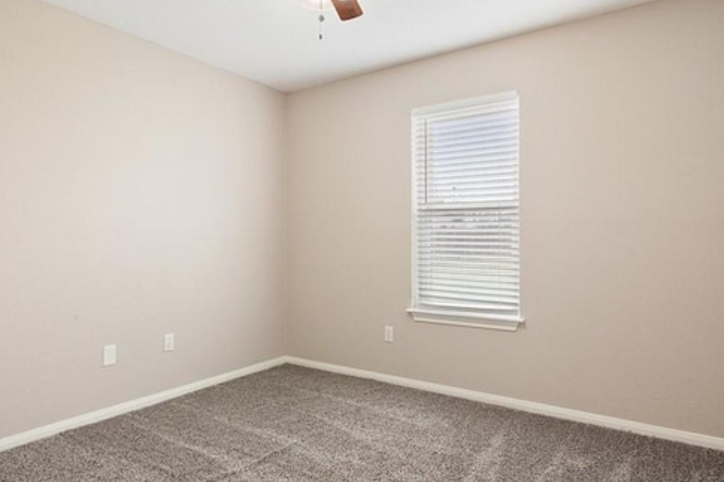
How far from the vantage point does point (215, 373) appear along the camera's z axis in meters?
3.93

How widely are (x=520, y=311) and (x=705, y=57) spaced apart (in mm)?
1815

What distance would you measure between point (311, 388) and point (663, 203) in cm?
273

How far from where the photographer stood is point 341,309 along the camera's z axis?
13.9ft

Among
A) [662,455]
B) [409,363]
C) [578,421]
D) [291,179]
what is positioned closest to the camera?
[662,455]

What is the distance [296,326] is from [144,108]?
228 centimetres

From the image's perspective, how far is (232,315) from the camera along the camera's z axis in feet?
13.4

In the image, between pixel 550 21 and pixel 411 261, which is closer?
pixel 550 21

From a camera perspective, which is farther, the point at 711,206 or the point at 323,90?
the point at 323,90

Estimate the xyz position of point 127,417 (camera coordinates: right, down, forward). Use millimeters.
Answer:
(-1556, 1169, 3192)

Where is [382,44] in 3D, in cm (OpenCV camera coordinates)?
(15, -141, 345)

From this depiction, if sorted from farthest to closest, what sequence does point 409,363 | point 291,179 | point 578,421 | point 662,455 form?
point 291,179 > point 409,363 > point 578,421 > point 662,455

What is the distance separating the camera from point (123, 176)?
328 cm

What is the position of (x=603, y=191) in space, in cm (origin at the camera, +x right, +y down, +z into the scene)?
(150, -31, 299)

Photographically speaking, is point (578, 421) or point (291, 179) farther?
point (291, 179)

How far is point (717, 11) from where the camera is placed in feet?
8.67

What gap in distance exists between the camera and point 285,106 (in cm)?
460

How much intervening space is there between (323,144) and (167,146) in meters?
1.35

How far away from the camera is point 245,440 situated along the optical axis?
2.82 metres

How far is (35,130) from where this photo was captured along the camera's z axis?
2.82m

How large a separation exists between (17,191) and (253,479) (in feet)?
6.81

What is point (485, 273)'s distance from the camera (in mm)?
3514

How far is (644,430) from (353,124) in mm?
3043
